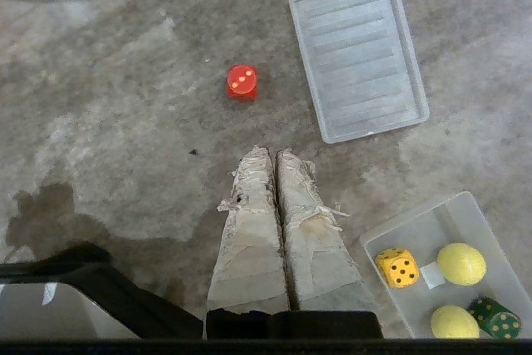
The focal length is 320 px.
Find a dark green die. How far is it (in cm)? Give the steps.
Pixel: (497, 319)
Endpoints: (485, 332), (503, 306)
Size in the image = sqrt((503 - 485)^2 + (332 - 306)^2) = 32 px
Real size: about 4.9 cm
Depth = focal length * real size / size in the image = 320 * 4.9 / 32 = 49.0 cm
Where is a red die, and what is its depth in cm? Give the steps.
Pixel: (243, 74)
Endpoints: (241, 65), (241, 99)
Size in the image = 99 - 65 = 34 px
Real size: about 5.4 cm
Depth = focal length * real size / size in the image = 320 * 5.4 / 34 = 50.8 cm
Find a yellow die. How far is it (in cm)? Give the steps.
Pixel: (396, 263)
Endpoints: (382, 275), (414, 259)
Size in the image = sqrt((414 - 382)^2 + (275 - 259)^2) = 36 px
Real size: about 5.6 cm
Depth = focal length * real size / size in the image = 320 * 5.6 / 36 = 49.8 cm
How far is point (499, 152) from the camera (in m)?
0.528
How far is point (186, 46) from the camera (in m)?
0.569
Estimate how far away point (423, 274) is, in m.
0.538
